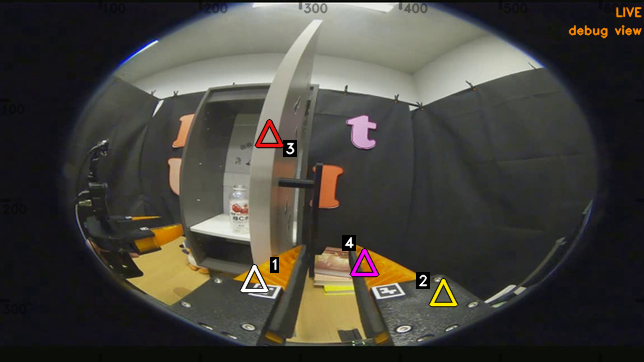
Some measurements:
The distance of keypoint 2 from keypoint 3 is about 13.2 cm.
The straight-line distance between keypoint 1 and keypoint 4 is 7.1 cm.
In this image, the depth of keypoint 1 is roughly 8.1 cm.
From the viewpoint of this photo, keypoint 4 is 10.6 cm away.
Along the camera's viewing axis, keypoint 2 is 5.1 cm out.
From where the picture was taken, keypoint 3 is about 9.8 cm away.
